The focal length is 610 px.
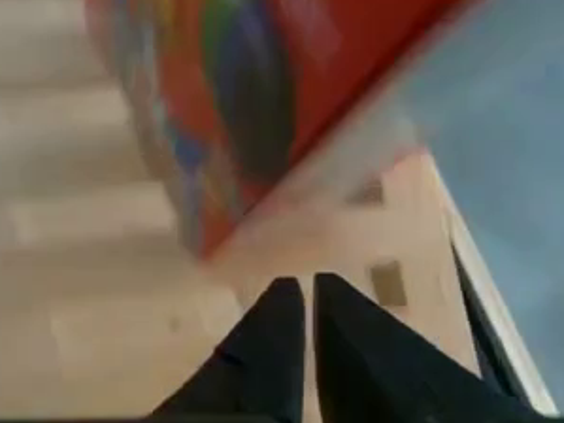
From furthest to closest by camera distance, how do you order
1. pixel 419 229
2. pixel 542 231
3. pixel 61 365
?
pixel 542 231, pixel 419 229, pixel 61 365

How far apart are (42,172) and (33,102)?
38 mm

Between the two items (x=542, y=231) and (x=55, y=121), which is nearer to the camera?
(x=55, y=121)

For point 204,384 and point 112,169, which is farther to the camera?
point 112,169

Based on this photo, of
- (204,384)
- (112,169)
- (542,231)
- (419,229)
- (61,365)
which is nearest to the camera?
(204,384)

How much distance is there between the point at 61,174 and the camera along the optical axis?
0.303 m

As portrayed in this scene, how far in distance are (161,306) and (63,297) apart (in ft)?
0.155

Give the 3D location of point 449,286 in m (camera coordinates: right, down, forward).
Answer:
(0.092, 0.041, 0.344)

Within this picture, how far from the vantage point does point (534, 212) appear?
4.424ft

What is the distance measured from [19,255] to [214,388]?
25.4 cm

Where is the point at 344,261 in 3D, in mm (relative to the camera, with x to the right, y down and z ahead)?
(33, 27, 332)

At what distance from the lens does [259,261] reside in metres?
0.320

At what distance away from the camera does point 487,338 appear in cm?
34.8

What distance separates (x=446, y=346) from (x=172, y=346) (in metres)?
0.145

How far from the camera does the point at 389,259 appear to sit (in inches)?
13.35

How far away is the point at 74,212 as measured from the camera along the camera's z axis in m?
0.301

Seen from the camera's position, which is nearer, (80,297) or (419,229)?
(80,297)

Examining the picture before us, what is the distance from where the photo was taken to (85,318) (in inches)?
11.44

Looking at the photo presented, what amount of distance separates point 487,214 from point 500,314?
1.006 m

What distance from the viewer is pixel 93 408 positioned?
28.2 centimetres

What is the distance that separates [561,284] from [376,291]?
3.705 ft

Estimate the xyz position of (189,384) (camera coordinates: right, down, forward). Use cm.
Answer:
(-1.0, 1.8, 6.5)

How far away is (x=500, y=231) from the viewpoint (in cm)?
130.8
